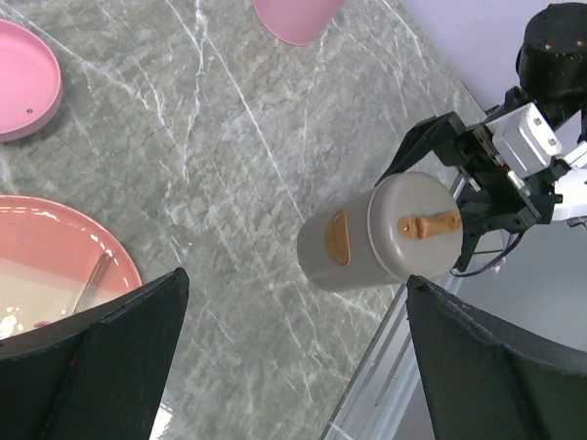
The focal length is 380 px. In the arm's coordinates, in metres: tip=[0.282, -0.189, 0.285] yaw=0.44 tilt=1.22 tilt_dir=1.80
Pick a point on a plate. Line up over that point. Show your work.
Plate: at (31, 87)
Where the gripper would land: (169, 319)
Gap right in the image ≈ -0.147 m
Gap up in the image ≈ 0.199 m
Image right, in the arm's axes = (cos(yaw), sin(yaw)) = (cos(0.44), sin(0.44)) = (0.905, 0.426)
Image up, in the arm's axes = (-sin(yaw), cos(yaw)) = (-0.426, 0.905)
Move = gap right · image right + gap up · image up = -0.147 · (0.905, 0.426) + 0.199 · (-0.426, 0.905) = (-0.218, 0.117) m
New position = tip + move = (0.282, -0.189) + (-0.218, 0.117) = (0.064, -0.072) m
Distance to move = √((-0.218)² + 0.117²) = 0.247 m
Lined up to begin with (within 0.02 m)? 0.247 ≥ 0.02, so no
